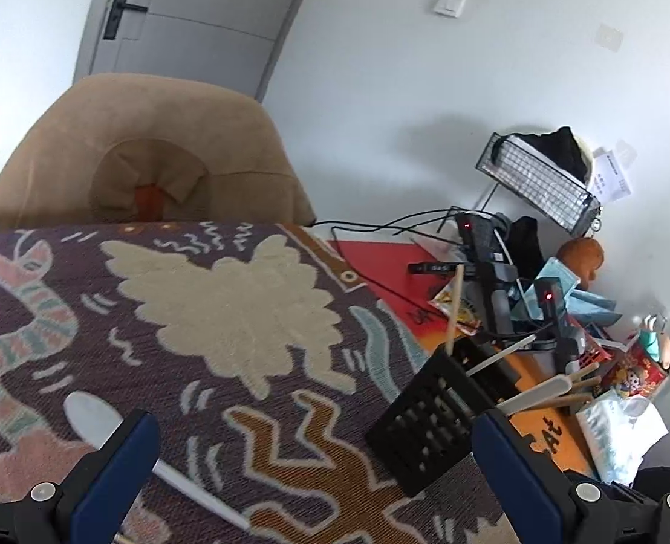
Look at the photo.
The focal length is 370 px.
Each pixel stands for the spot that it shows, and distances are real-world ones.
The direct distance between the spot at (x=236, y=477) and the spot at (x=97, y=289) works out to 23.2 centimeters.
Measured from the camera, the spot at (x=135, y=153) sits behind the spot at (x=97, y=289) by 21.6 centimeters.
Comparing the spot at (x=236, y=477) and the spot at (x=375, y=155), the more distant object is the spot at (x=375, y=155).
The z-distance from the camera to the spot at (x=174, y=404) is 26.2 centimeters.
